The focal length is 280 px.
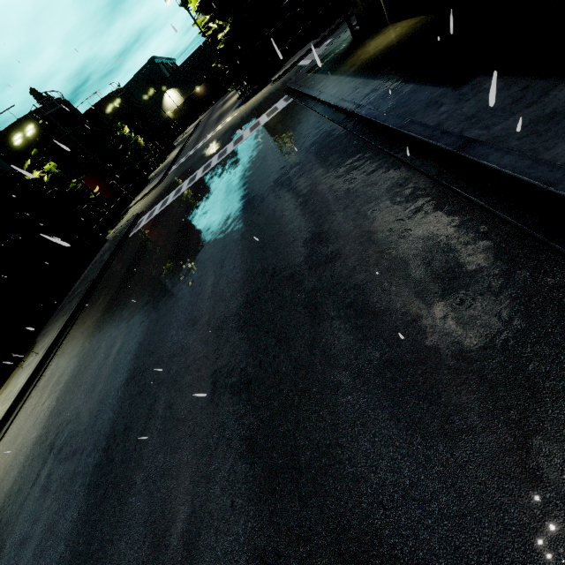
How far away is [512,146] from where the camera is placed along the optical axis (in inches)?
154

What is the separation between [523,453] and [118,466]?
5854mm

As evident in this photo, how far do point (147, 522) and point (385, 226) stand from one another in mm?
5655

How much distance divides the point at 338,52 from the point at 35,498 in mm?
21790

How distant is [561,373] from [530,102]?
4.16 meters

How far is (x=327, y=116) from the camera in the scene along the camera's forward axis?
10352 mm

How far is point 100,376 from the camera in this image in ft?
26.0

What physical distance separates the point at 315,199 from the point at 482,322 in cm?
488

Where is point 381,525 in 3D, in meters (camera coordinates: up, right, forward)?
(-2.10, 0.86, 2.43)

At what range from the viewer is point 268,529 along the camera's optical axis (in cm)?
294

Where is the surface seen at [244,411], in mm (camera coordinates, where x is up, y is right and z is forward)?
(-1874, -544, 4094)

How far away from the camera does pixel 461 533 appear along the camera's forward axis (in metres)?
2.14

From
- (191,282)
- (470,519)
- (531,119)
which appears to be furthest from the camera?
(191,282)

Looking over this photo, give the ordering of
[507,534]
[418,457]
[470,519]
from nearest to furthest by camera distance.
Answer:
1. [507,534]
2. [470,519]
3. [418,457]

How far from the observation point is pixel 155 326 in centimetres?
784

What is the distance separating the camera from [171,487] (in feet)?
13.2

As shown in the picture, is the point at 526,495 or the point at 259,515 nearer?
the point at 526,495

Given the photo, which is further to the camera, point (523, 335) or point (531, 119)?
point (531, 119)

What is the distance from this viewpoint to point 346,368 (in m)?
3.57

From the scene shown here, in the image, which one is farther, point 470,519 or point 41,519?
point 41,519

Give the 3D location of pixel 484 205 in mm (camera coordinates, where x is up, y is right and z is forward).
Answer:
(1041, 2718, 3807)

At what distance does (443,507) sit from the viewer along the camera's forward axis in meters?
2.28

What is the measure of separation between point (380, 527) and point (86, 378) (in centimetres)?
906
